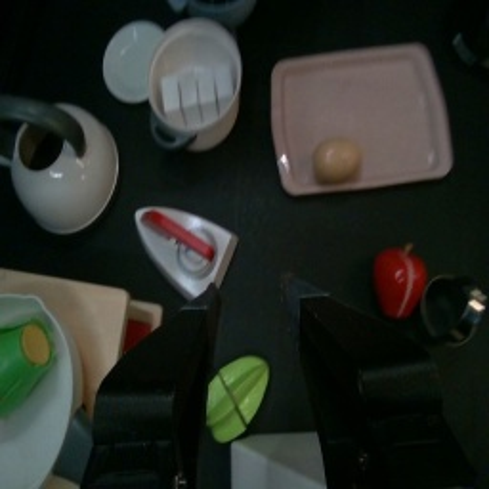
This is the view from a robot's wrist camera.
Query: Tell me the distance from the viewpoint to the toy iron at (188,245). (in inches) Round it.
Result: 13
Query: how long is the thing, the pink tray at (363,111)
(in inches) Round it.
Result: 9
